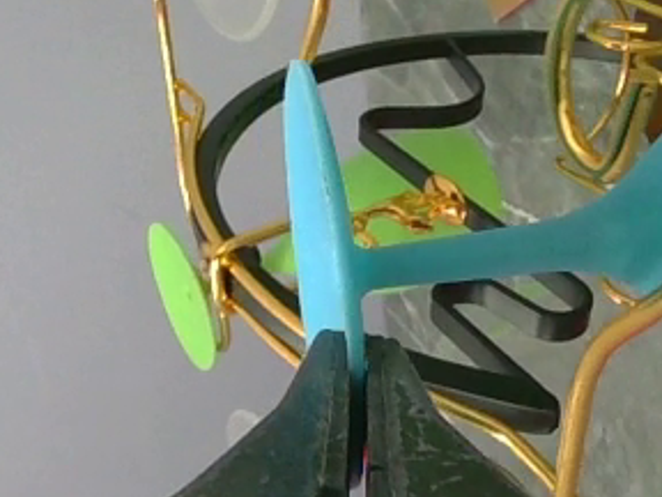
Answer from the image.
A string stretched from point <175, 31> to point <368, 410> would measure 57.6 cm.
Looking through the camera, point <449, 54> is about 43.1 cm away.
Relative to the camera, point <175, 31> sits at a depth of 64.6 cm.
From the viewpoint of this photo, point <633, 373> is 56.5 cm away.
